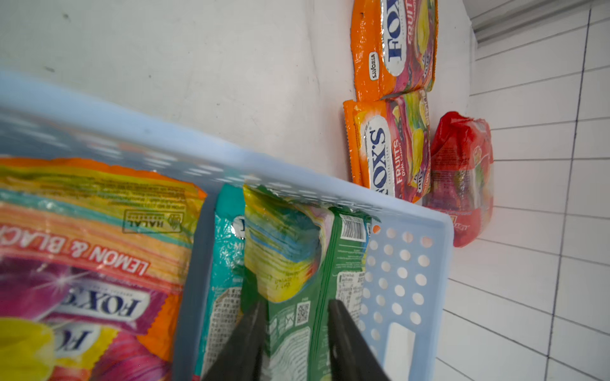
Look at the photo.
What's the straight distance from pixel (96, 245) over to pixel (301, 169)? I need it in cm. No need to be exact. 8 cm
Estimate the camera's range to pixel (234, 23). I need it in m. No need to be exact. 0.14 m
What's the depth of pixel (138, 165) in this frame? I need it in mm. 86 mm
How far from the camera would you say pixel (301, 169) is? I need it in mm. 87 mm
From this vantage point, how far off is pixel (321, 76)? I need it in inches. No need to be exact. 7 in
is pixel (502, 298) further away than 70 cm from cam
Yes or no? No
